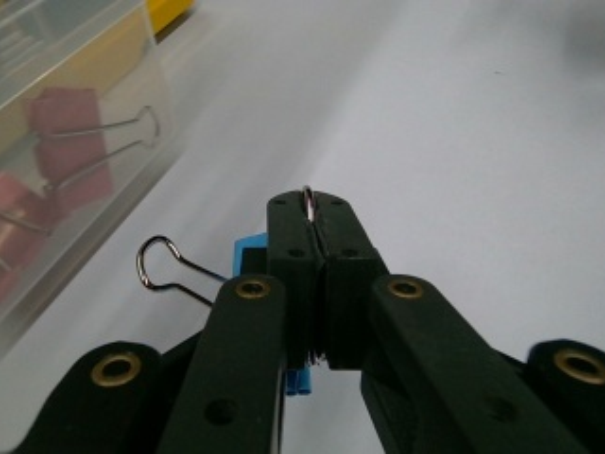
Taking depth into account, what's the distance between pixel (x=575, y=152) and pixel (x=17, y=428)? I need it in mm. Tell me briefly.
About 262mm, straight-line.
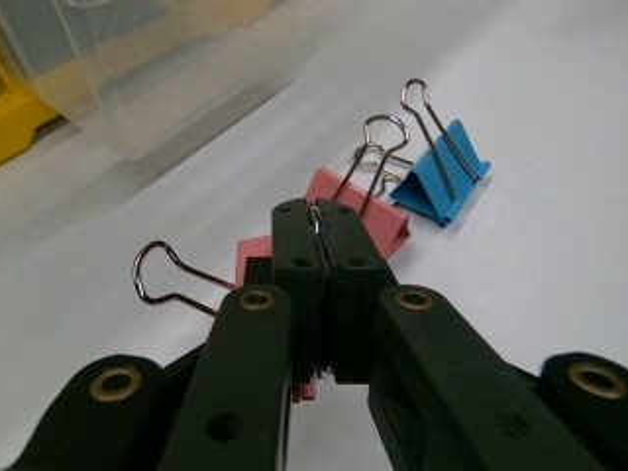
Taking depth into account, what's the distance between the drawer seen at (x=152, y=67) and pixel (x=407, y=314)? I need it in mm. Tell me briefly.
About 140mm, straight-line.
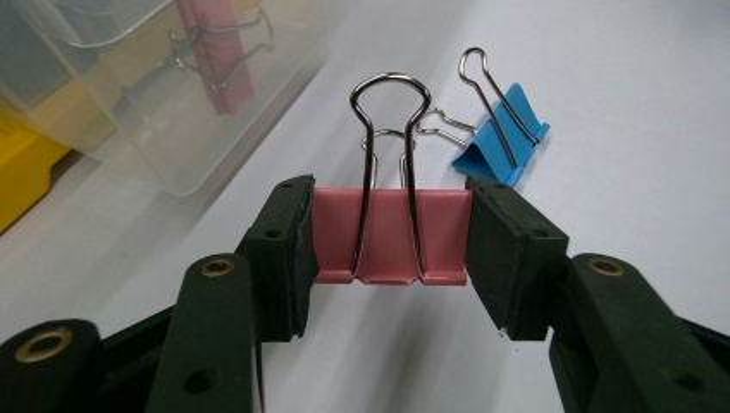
Taking depth into account, what's the distance between the pink clip seen at (x=391, y=236) and the blue clip seen at (x=500, y=143)? I need it in mm. Tell me briefly.
About 82mm, straight-line.
